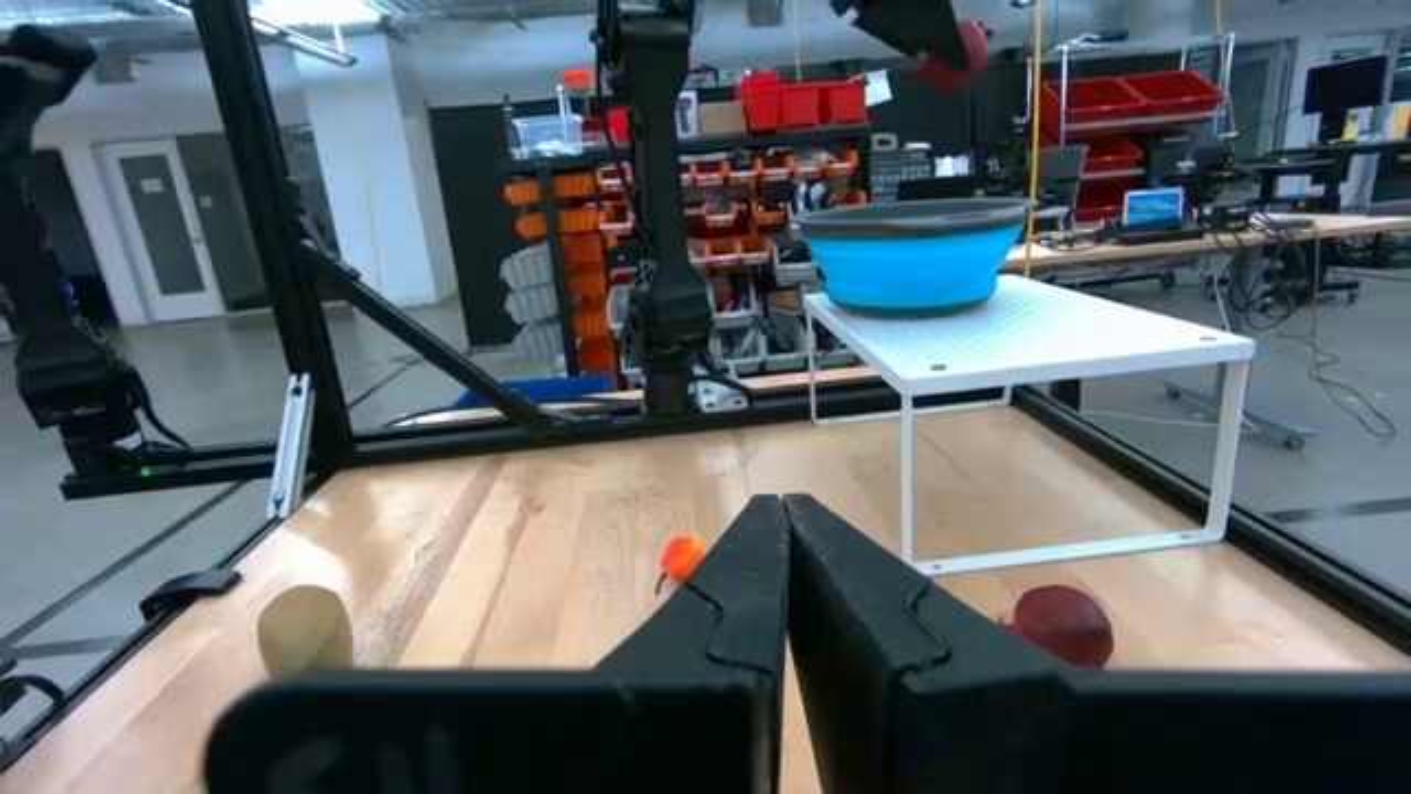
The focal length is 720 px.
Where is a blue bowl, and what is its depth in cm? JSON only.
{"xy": [909, 254], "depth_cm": 53.1}
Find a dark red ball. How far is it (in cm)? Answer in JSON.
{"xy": [1061, 618], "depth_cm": 35.1}
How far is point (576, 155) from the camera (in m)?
2.522
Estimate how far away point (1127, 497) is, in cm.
54.1
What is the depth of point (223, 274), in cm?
487.2
